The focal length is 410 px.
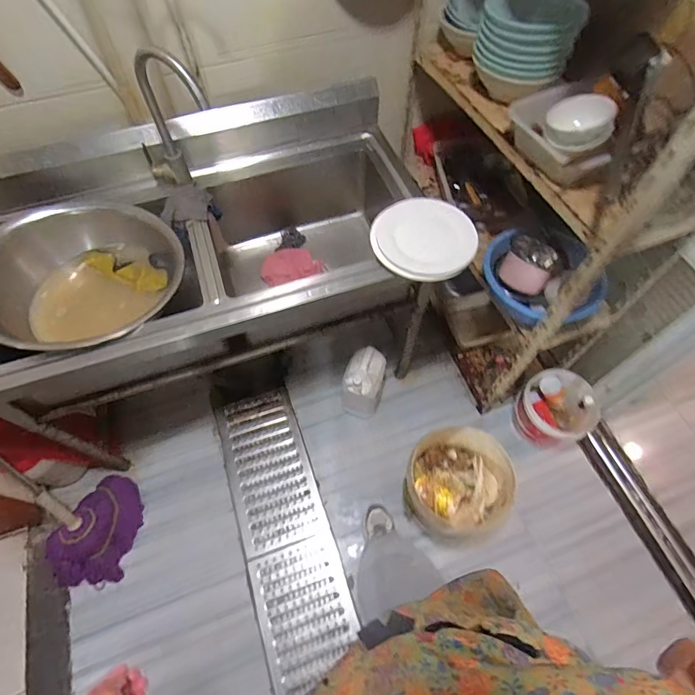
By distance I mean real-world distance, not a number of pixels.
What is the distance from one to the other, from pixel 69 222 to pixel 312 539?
3.906 ft

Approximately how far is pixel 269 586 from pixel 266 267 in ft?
3.391

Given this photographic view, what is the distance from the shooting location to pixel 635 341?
3.924 feet

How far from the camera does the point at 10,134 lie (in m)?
1.085

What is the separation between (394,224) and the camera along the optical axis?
1.006 metres

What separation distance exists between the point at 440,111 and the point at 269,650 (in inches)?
75.52

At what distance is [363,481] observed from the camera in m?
1.491

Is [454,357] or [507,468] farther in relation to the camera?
[454,357]

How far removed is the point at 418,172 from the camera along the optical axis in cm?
146.8

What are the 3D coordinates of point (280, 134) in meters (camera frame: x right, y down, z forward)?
(-0.192, -0.607, 1.175)

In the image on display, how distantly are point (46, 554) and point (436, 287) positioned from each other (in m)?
1.690

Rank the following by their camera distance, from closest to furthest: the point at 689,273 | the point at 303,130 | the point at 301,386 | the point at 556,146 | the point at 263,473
the point at 556,146, the point at 689,273, the point at 303,130, the point at 263,473, the point at 301,386

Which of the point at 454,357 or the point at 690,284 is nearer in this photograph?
the point at 690,284

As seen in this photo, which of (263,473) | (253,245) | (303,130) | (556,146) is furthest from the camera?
(263,473)

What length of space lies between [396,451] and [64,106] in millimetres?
1454

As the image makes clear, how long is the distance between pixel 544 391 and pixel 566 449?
24.0 centimetres

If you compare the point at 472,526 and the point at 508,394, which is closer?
the point at 472,526

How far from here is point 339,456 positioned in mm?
1529

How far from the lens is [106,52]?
975 millimetres

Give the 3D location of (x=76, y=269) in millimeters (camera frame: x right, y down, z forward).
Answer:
(-720, -208, 1092)

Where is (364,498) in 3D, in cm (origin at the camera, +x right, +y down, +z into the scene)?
(6.0, 53.7, 146.5)

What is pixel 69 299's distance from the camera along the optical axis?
1.066 metres

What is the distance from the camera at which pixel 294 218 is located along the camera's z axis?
4.388 ft
